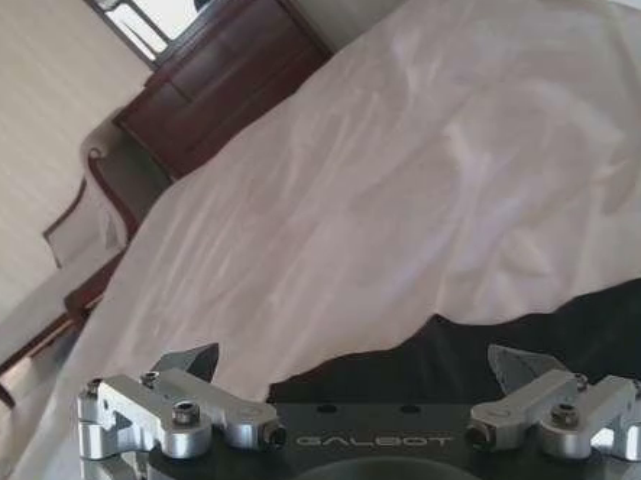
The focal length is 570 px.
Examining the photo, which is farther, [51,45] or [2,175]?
[2,175]

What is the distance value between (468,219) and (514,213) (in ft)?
0.191

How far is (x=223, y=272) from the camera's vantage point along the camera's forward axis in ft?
2.960

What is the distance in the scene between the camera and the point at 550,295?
16.26 inches

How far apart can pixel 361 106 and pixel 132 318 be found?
593 mm

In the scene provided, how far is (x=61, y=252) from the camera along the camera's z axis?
387.4 cm

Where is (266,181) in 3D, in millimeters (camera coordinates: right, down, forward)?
(-104, -114, 1103)

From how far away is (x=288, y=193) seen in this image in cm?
97.2

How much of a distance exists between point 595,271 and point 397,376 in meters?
0.174

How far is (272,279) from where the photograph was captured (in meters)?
0.760

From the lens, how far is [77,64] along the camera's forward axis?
3.415m

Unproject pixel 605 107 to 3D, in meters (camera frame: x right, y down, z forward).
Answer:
(0.271, -0.126, 0.528)

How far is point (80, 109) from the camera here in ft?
11.642

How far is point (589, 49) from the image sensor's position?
638 millimetres

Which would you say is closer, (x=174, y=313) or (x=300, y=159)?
(x=174, y=313)

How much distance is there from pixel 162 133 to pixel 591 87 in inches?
112.57

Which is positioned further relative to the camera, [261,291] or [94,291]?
[94,291]

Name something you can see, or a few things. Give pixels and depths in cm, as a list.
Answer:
- sleeve [552, 330]: 39.0 cm
